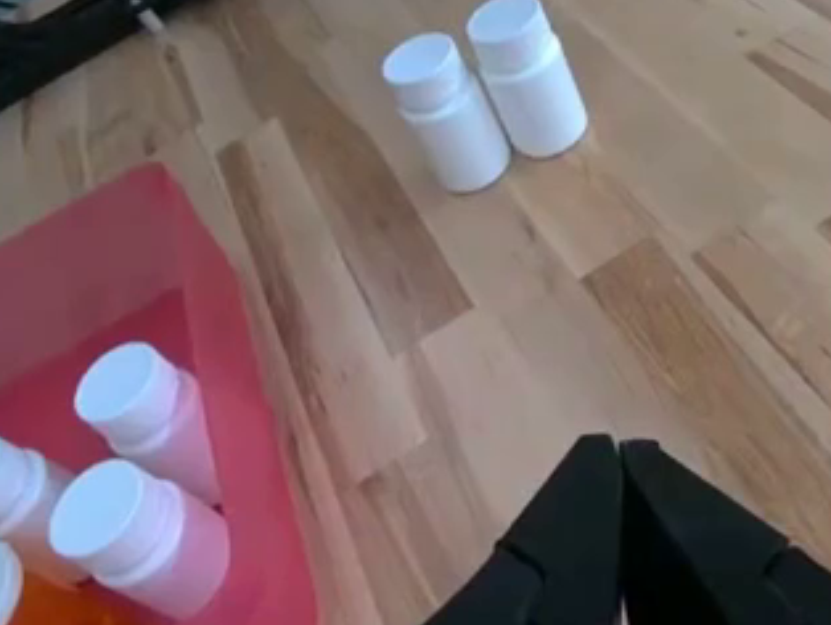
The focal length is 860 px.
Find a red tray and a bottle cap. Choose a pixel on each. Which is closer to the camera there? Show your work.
Red tray: at (112, 276), depth ~ 44.2 cm
Bottle cap: at (422, 70), depth ~ 38.1 cm
Compare the depths: 38.1 < 44.2
Closer to the camera: bottle cap
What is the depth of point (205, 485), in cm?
34.6
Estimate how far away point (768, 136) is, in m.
0.39
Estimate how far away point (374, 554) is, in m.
0.33
